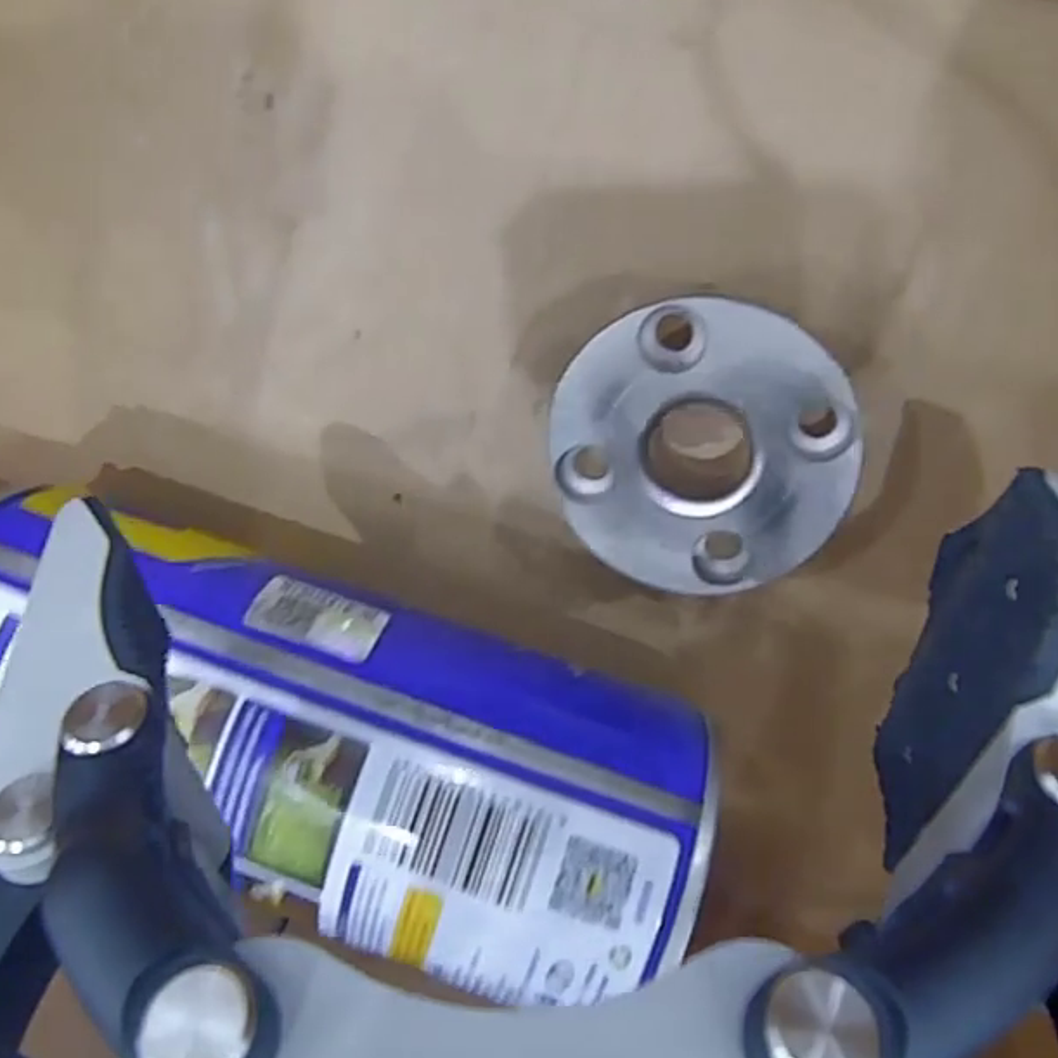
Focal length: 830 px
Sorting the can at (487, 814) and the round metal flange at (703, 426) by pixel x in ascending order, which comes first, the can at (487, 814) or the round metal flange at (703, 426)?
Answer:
the can
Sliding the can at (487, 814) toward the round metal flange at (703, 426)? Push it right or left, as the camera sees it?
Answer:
right
